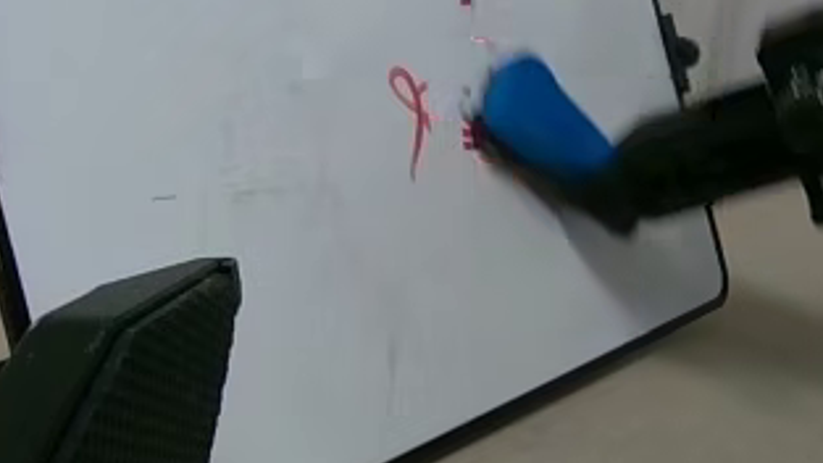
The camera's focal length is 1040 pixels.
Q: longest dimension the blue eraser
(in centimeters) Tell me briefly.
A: 4.4 centimetres or so.
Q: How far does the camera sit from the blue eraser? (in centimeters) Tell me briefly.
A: Approximately 32.9 centimetres.
